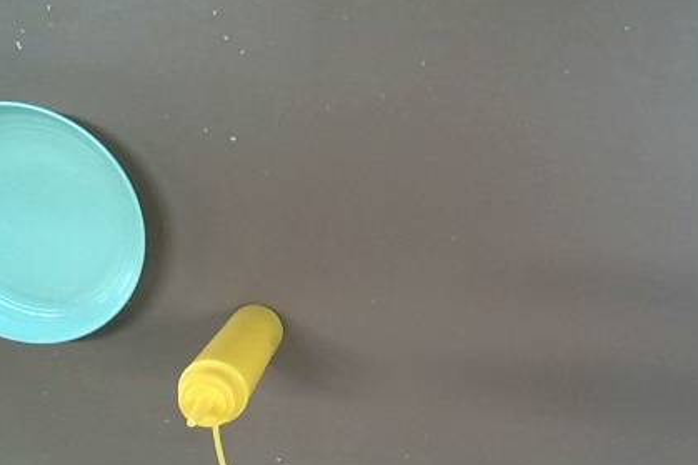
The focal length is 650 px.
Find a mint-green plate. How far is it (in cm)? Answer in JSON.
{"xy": [19, 212], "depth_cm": 53.6}
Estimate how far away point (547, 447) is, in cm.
59.8
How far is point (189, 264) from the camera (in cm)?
55.2
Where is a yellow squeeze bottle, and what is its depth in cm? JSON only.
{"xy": [219, 382], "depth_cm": 42.0}
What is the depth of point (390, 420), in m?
0.59
